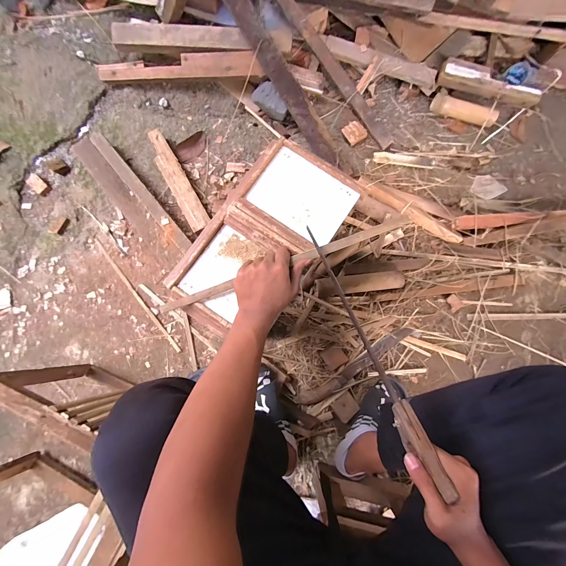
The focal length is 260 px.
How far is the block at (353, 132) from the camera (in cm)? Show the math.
Edges: (348, 122), (363, 140)
Actual size: about 7.2 cm
Size in pixels = sqrt((363 - 348)^2 + (140 - 122)^2) = 23 px
Distance = focal length * actual size / size in pixels = 260 * 7.2 / 23 = 81.4 cm
